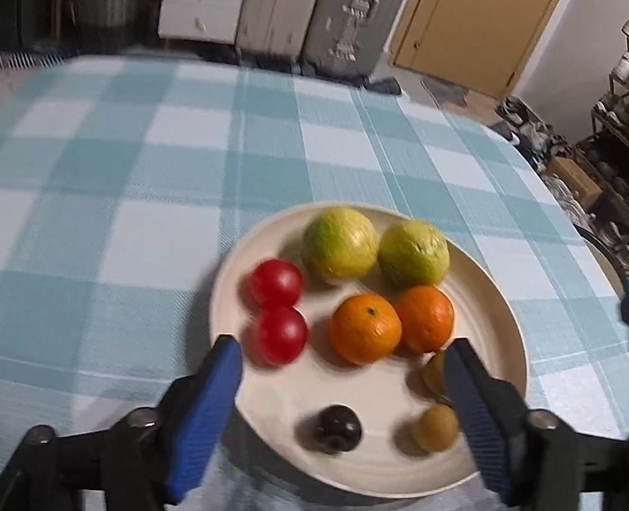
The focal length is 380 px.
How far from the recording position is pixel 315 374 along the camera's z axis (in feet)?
0.670

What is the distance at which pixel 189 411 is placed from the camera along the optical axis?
0.079 m

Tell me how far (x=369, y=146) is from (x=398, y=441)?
29.9cm

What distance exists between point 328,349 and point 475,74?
96.74 inches

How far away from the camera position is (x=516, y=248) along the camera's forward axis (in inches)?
13.35

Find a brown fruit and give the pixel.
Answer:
(434,372)

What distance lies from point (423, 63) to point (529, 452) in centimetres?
238.1

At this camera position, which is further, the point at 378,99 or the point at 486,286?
the point at 378,99

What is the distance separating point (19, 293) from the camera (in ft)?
0.603

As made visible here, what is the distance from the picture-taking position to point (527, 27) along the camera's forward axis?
1812mm

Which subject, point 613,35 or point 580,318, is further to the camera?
point 613,35

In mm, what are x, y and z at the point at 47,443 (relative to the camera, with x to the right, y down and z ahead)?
(-60, 42, 62)

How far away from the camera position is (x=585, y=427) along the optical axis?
21.5cm

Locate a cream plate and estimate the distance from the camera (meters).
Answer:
[503, 344], 0.232 meters

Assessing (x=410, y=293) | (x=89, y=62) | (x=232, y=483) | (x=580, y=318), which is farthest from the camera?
(x=89, y=62)

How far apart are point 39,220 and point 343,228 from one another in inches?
8.47

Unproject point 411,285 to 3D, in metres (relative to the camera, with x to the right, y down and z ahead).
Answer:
(0.061, 0.019, 0.237)

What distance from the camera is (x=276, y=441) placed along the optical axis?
16.3 cm

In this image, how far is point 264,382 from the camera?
0.193 m
